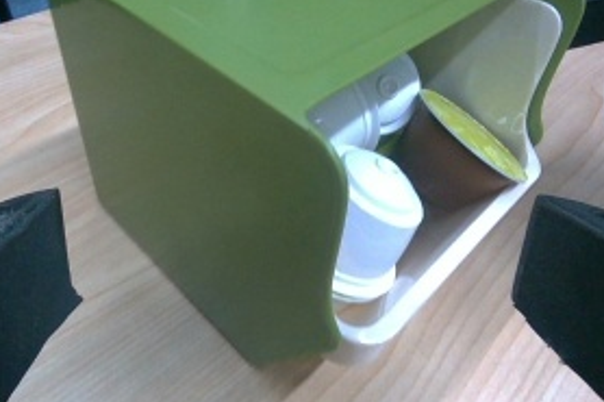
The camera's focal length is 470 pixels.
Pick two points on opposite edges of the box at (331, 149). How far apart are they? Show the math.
Physical size ≈ 19.4 cm
Opposite edges: (85, 149), (533, 149)
Size in pixels = 533 − 85 = 448 px
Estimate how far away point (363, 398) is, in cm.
18.9
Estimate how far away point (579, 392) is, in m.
0.20
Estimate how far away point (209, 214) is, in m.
0.15
